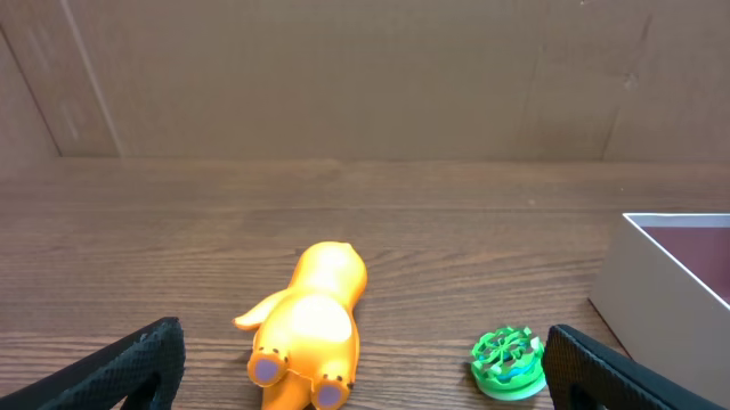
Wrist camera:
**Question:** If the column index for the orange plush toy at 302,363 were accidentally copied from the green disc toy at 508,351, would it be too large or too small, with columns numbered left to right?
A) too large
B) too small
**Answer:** A) too large

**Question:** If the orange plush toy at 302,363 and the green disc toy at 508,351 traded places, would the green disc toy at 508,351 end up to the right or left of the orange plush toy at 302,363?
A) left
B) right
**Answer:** A) left

